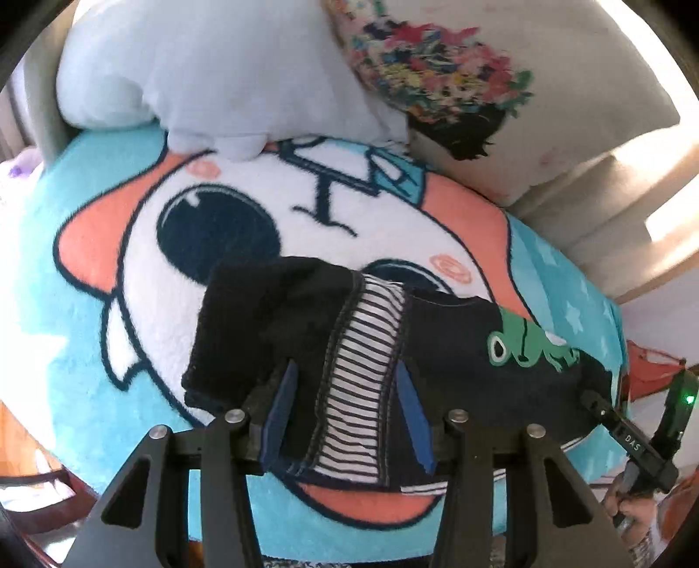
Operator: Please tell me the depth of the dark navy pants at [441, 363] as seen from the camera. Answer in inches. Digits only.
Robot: 7.1
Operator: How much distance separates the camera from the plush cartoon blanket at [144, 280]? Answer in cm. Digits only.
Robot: 14.6
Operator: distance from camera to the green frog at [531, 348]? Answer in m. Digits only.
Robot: 0.223
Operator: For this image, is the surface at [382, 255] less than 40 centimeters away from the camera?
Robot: Yes.
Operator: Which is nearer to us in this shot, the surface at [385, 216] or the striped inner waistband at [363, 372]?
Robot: striped inner waistband at [363, 372]
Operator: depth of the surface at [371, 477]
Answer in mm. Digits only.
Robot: 128
